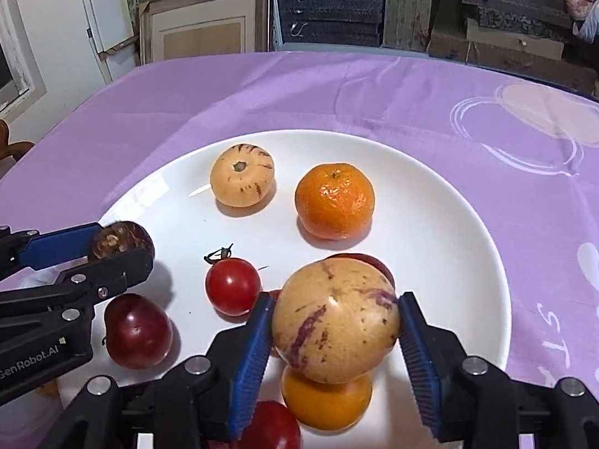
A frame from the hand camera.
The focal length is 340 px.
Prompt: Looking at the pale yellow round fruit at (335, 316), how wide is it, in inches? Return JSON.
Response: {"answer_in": 1.6}

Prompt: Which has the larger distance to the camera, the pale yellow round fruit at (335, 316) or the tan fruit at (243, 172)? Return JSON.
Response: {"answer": "tan fruit"}

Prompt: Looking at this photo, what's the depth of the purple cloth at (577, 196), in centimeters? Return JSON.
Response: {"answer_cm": 24.2}

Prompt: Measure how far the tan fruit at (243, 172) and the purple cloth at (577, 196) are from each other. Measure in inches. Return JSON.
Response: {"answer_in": 10.9}

